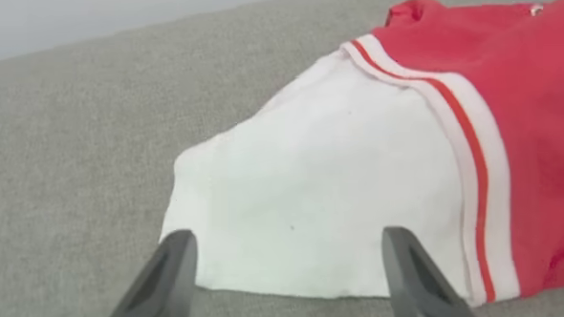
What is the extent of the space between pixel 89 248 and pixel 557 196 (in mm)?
183

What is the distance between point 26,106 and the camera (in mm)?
279

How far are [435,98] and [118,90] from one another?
189 mm

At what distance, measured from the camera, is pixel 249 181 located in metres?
0.18

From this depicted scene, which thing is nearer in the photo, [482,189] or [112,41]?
[482,189]

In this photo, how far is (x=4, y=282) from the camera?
0.644 feet

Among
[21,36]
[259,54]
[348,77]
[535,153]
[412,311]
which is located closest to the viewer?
[412,311]

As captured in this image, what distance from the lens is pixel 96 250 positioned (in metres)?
0.20

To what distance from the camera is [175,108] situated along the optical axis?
0.837ft

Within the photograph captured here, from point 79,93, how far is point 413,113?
0.666 ft

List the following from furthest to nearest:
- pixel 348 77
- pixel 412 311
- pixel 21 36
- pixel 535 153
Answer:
pixel 21 36
pixel 348 77
pixel 535 153
pixel 412 311

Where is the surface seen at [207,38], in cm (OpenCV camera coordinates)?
(-4.7, -7.5, 29.7)

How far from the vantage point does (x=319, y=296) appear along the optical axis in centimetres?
16.6

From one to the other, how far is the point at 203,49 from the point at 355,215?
0.556 ft

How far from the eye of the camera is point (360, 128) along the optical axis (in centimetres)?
16.7

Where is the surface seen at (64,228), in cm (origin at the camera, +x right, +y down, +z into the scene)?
(-9.7, 3.2, 21.0)

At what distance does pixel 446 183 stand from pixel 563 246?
0.05 meters

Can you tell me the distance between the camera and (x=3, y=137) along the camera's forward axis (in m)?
0.26

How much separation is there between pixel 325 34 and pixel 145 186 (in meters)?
0.14

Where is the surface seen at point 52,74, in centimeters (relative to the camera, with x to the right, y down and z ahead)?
(-14.5, -5.3, 29.8)

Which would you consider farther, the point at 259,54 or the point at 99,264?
the point at 259,54

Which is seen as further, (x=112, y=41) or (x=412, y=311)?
(x=112, y=41)

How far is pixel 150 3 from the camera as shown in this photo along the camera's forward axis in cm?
46.8
